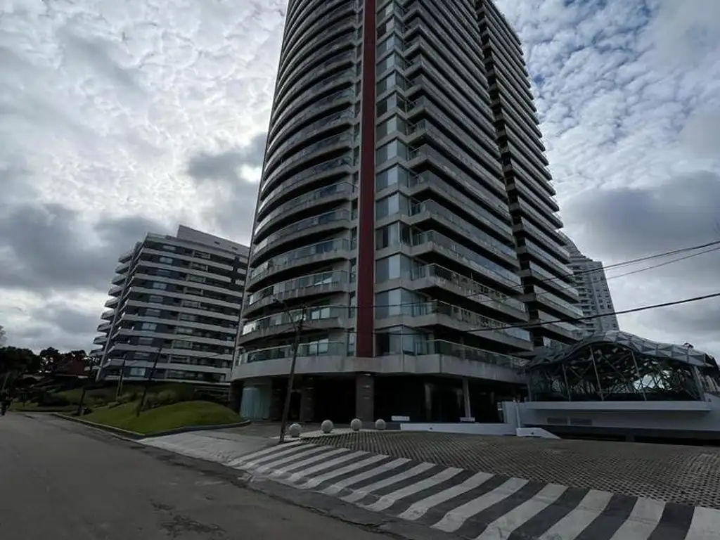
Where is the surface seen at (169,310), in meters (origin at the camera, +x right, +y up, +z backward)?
(-36.62, -7.76, -75.56)

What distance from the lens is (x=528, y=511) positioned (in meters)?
7.42

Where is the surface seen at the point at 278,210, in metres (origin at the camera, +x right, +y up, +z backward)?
(-8.62, 6.31, -41.81)

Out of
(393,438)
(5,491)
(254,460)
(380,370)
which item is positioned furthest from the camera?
(380,370)

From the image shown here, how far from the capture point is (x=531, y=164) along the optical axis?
61.5 meters

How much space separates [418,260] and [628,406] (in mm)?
19493

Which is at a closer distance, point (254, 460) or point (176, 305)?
point (254, 460)

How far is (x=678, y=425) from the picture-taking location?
28.6m

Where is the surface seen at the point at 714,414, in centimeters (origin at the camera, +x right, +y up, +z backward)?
(2464, -1004, -2736)

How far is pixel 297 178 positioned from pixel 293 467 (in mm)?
33763

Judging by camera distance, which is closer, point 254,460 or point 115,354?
point 254,460

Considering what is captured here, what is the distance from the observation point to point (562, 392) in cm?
3422

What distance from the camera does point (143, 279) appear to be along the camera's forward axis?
76000mm

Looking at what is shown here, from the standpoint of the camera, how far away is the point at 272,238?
40906 millimetres

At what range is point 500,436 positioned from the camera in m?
19.5

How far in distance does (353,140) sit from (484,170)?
17159mm

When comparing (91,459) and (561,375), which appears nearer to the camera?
(91,459)

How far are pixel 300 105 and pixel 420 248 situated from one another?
83.3 feet

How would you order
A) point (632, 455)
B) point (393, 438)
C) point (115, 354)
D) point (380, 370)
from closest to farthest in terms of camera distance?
point (632, 455) < point (393, 438) < point (380, 370) < point (115, 354)

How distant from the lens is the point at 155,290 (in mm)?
76125

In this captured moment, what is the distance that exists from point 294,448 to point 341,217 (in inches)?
931

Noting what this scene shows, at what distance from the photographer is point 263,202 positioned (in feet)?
158

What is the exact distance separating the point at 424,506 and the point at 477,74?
5929cm
